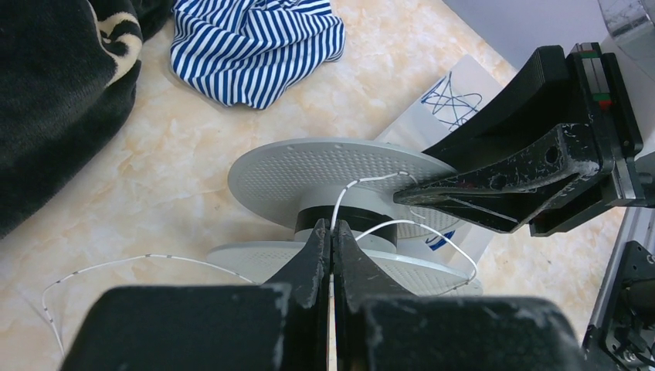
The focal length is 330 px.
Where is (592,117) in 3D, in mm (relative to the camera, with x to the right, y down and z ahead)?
(110, -29, 139)

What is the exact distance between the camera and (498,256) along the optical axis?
436 mm

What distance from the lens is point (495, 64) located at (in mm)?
592

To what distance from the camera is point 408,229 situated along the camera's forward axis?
26.9 cm

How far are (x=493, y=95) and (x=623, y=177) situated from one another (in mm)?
464

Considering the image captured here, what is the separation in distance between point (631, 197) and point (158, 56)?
440mm

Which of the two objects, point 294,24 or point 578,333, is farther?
point 578,333

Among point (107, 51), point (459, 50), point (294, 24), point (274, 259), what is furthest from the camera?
point (459, 50)

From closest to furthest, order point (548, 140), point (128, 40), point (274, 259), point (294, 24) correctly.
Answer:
1. point (548, 140)
2. point (274, 259)
3. point (128, 40)
4. point (294, 24)

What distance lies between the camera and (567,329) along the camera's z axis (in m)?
0.03

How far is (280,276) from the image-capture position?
0.281 feet

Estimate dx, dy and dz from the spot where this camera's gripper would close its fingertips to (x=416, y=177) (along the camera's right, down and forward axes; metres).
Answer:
(0.054, -0.025, 0.064)

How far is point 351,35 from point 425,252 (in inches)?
13.36

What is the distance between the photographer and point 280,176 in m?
0.24

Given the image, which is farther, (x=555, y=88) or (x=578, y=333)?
(x=578, y=333)

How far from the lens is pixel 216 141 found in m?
0.37

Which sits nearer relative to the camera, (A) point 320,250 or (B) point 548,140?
(A) point 320,250

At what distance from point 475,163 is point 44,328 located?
34.9cm

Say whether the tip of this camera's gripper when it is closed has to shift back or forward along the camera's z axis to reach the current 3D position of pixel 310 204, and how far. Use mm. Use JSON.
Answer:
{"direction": "forward", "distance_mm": 98}

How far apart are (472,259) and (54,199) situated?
0.45 metres

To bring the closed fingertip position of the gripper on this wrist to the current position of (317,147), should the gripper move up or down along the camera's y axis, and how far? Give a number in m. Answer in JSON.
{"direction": "up", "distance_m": 0.042}

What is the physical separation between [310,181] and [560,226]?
0.510 feet

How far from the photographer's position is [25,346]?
259mm

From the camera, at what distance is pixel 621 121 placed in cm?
13.8

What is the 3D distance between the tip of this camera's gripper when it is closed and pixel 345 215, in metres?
0.09

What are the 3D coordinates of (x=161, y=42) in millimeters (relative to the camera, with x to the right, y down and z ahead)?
(-205, -171, 394)

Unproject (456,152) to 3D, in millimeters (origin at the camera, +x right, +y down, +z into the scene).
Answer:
(76, -20, 205)
